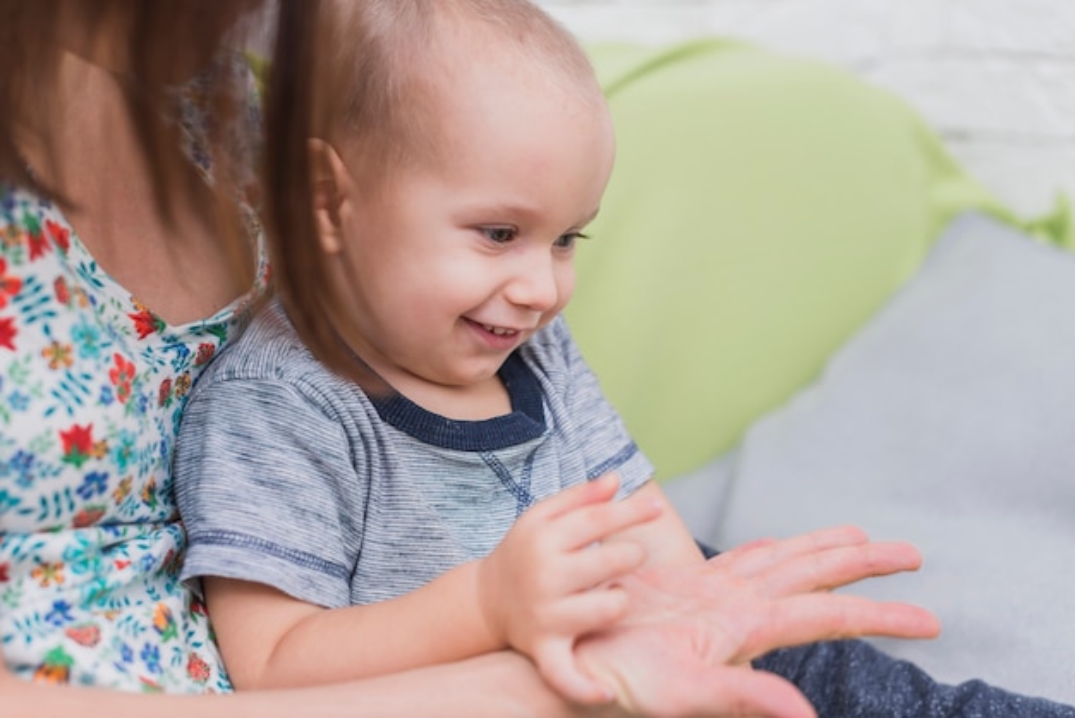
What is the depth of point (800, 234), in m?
1.64
